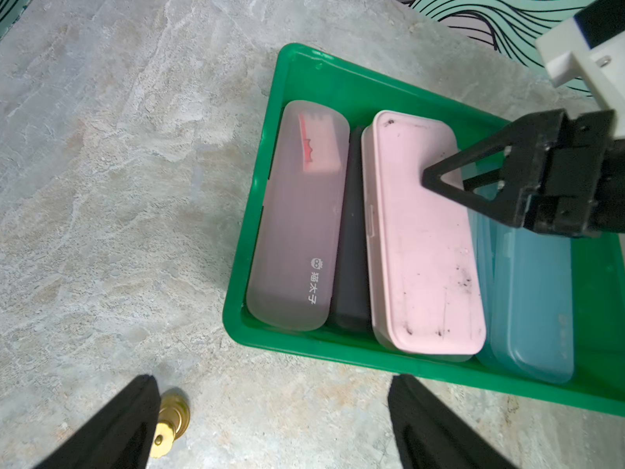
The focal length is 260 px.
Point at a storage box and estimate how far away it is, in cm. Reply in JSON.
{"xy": [309, 349], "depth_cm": 17.8}
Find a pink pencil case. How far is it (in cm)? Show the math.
Location: (424, 260)
Edges: (367, 241), (471, 230)
Apparent size = sqrt((471 - 367)^2 + (241 - 230)^2) = 105 px
Real size: about 9.9 cm
Distance = focal length * real size / apparent size = 260 * 9.9 / 105 = 24.5 cm
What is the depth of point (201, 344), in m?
0.221
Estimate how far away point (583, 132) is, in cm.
16.7
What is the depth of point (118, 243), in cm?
22.8
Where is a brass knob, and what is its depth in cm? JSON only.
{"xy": [170, 422], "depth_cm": 17.3}
